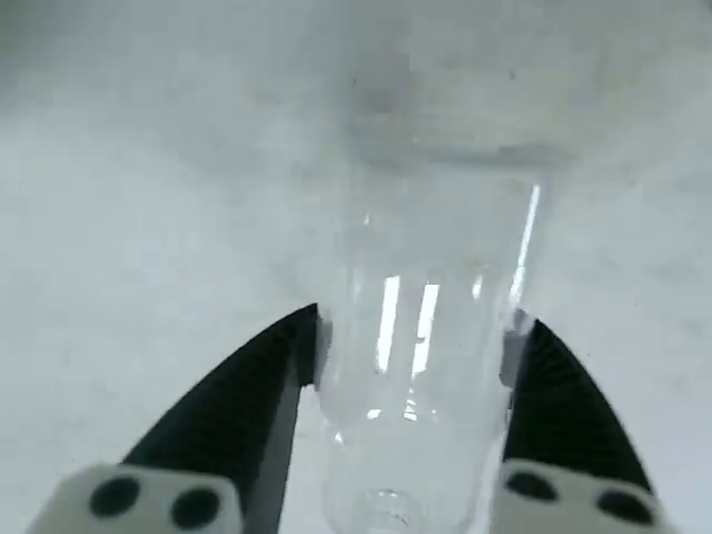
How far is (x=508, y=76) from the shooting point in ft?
0.456

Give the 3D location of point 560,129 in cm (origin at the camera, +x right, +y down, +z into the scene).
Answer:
(5.7, -4.0, 14.7)

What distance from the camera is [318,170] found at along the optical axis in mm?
148

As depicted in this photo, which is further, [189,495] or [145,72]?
[145,72]

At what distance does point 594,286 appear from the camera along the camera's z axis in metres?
0.173

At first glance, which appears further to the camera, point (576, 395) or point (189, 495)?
point (576, 395)

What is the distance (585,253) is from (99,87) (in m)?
0.154

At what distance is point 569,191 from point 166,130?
0.395ft

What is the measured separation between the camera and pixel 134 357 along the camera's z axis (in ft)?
0.571

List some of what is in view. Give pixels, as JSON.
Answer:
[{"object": "clear bottle", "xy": [423, 367]}]

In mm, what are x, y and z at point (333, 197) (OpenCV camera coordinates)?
(-10, -21, 152)

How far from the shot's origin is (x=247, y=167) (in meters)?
0.146

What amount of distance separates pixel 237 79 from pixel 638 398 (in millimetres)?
186

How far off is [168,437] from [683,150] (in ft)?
0.523

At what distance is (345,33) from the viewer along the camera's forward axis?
0.429 feet

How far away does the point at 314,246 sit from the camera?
0.159m

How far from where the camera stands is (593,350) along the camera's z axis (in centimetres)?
18.6

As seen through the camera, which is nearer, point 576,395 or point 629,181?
point 576,395
